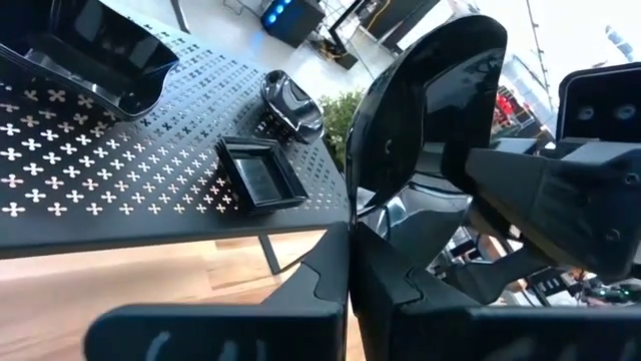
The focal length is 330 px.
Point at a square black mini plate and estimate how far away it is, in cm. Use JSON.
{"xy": [265, 184], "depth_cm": 26.9}
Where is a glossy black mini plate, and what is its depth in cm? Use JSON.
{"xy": [70, 40], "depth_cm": 20.8}
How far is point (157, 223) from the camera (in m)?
0.194
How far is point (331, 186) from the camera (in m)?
0.372
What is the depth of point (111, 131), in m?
0.206
